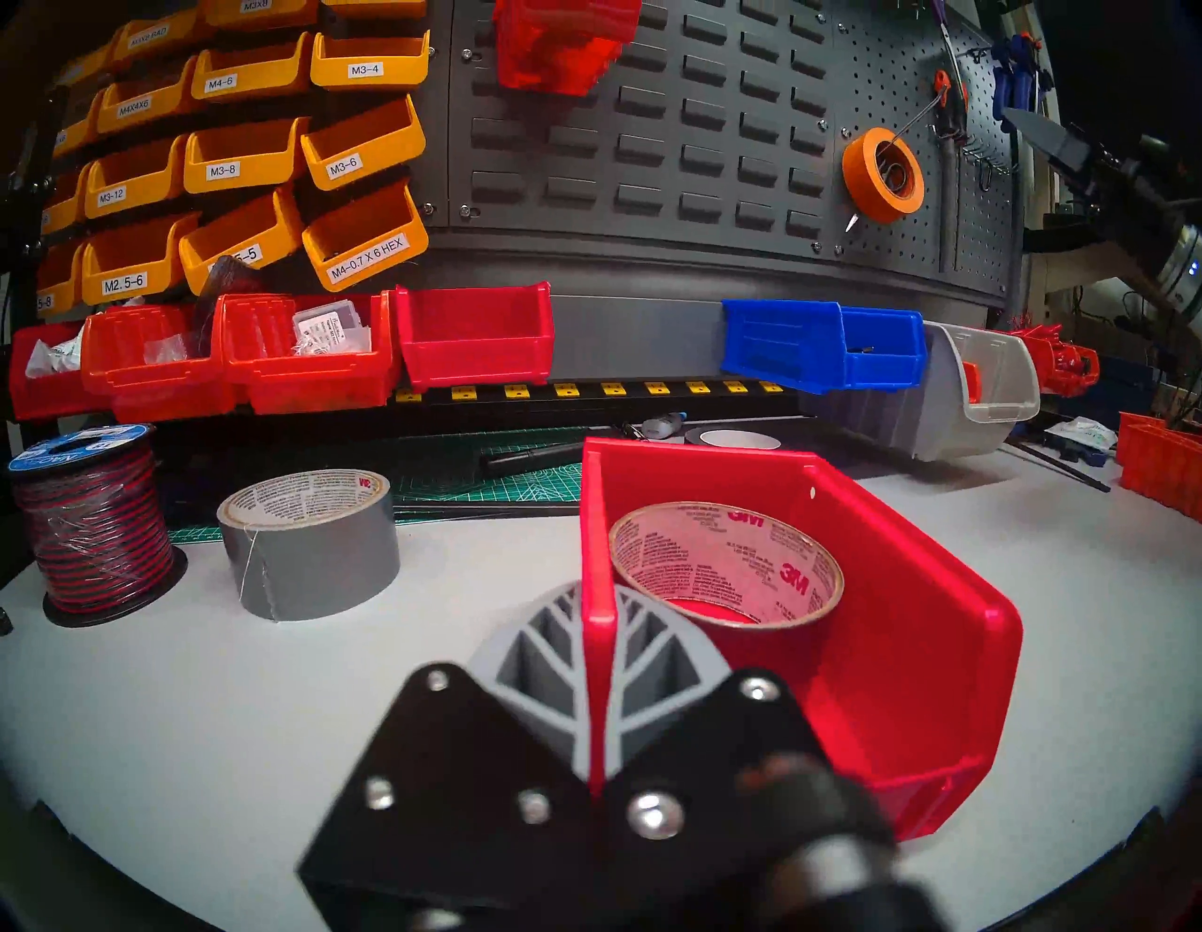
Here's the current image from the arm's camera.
1. Which one is deeper in the image, the bin located at 357,153 or the grey tape roll located at 311,539? Format: JSON
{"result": "bin"}
2. How wide is the grey tape roll located at 311,539 where the fingers would close on it? Measure in centimeters. Format: JSON
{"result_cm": 8.0}
3. Give an estimate of the distance between the grey tape roll located at 311,539 and the bin located at 357,153. Measure in centimeters. Format: JSON
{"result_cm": 29.7}
